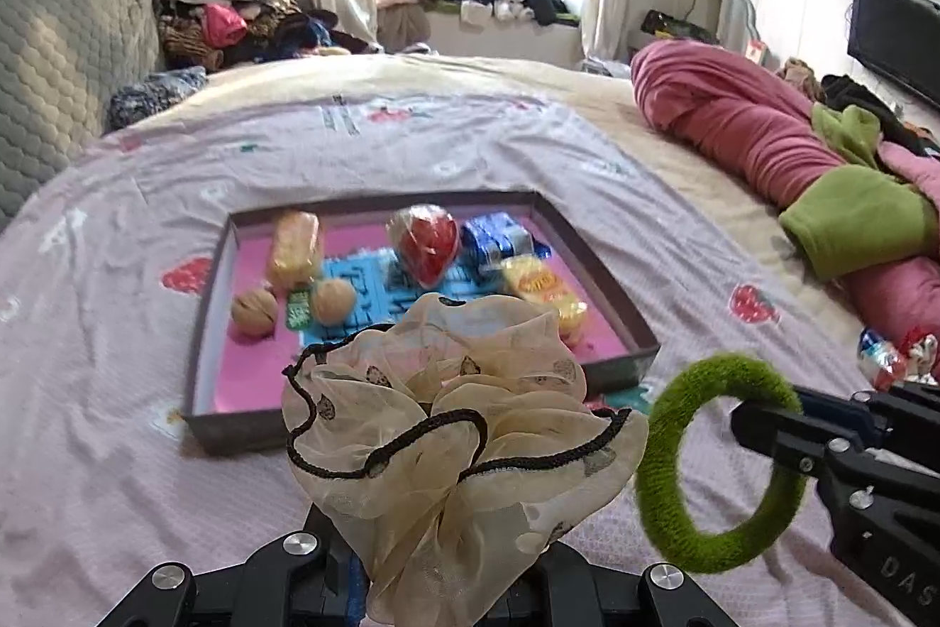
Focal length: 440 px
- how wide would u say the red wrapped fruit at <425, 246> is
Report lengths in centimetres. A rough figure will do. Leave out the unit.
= 5
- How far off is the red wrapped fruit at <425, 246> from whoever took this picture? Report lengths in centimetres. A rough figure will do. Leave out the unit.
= 32
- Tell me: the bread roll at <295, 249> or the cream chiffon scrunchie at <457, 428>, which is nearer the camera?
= cream chiffon scrunchie
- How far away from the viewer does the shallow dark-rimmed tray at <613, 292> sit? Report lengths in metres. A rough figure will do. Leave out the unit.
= 0.32
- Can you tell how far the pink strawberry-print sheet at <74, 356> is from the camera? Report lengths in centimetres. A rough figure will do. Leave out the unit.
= 27
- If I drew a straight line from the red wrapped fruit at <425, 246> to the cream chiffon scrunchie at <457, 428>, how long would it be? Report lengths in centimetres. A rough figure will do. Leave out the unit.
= 25
